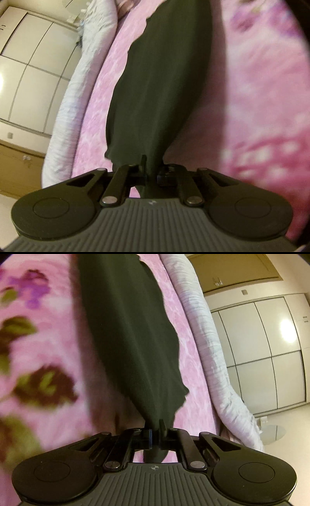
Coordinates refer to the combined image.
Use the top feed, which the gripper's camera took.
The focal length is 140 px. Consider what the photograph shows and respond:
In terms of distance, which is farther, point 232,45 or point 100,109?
point 100,109

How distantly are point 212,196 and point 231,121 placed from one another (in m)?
0.109

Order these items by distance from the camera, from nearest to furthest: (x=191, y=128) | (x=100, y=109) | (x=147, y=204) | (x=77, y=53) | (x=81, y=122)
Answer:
(x=147, y=204)
(x=191, y=128)
(x=100, y=109)
(x=81, y=122)
(x=77, y=53)

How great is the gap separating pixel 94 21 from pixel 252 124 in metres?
1.126

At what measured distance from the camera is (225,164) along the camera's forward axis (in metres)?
0.136

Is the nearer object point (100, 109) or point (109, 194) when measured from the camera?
point (109, 194)

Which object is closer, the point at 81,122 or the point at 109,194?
the point at 109,194

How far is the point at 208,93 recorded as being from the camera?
17.5 centimetres

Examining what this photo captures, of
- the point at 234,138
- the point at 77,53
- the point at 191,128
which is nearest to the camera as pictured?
the point at 234,138

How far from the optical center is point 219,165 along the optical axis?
14.1 cm

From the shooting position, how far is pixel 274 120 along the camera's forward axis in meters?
0.101

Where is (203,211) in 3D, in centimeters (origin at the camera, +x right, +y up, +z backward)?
(2.2, -3.9, -5.3)

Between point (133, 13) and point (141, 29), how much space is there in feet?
1.277

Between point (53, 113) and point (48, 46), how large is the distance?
903mm

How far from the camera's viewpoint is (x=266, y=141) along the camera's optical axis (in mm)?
105

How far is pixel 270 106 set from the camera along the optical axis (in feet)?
0.352

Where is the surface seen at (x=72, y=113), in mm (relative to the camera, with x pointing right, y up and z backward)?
(-399, 48, -641)

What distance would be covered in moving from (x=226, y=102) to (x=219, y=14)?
180 mm

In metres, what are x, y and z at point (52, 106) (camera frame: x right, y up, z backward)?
(-1.233, 0.204, -1.461)

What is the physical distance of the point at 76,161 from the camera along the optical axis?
609 mm

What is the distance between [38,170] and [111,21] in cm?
178.6

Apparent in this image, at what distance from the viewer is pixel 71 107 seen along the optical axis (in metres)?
0.644

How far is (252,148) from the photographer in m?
0.116
